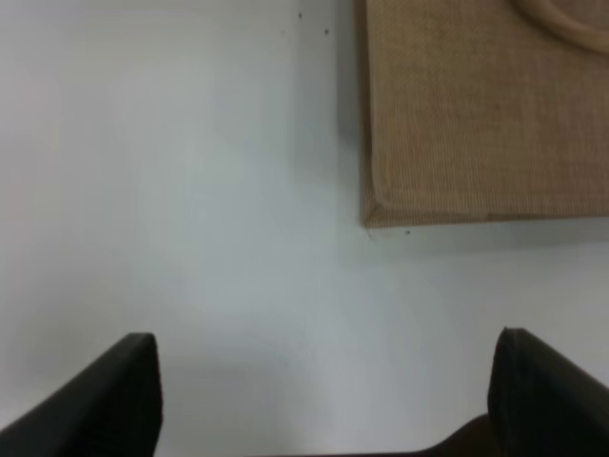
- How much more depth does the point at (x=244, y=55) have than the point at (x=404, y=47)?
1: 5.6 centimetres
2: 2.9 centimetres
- 1
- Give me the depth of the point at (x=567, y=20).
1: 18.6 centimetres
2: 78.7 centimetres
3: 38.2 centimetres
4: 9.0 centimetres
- 3
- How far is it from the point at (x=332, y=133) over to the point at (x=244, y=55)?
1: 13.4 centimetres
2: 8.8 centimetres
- 2
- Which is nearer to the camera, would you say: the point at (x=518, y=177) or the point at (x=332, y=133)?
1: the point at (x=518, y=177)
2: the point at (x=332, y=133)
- 1
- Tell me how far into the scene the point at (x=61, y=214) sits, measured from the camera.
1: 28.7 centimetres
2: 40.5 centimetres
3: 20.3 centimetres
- 2
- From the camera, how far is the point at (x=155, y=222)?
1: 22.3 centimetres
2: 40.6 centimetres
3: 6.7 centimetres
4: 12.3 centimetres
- 2
